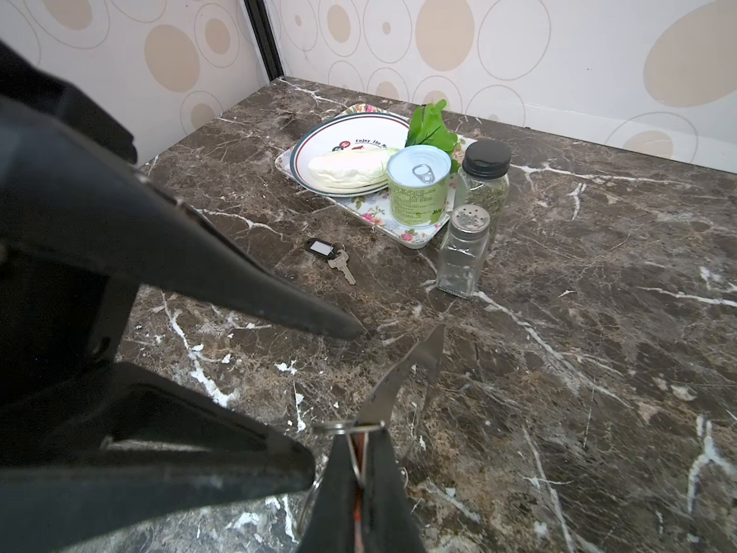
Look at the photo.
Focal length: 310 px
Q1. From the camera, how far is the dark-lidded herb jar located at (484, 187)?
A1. 30.0 centimeters

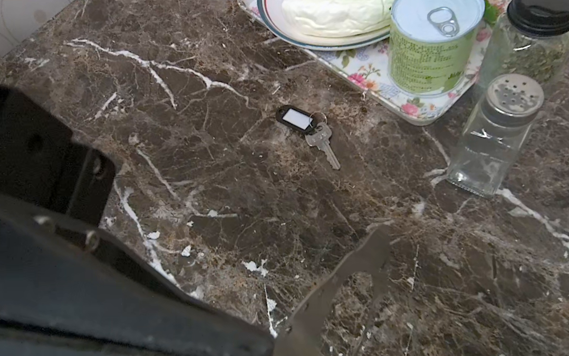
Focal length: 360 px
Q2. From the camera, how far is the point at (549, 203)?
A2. 27.3 centimeters

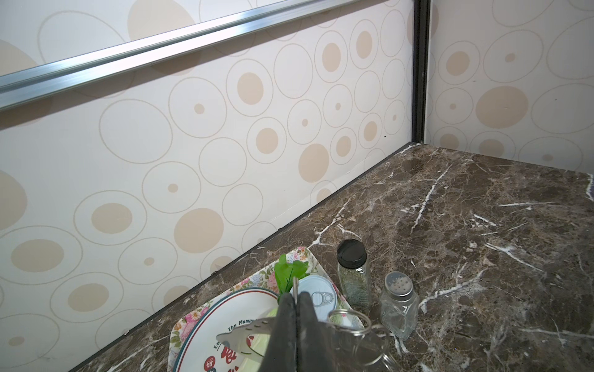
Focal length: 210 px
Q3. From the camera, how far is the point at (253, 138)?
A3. 47.9 centimeters

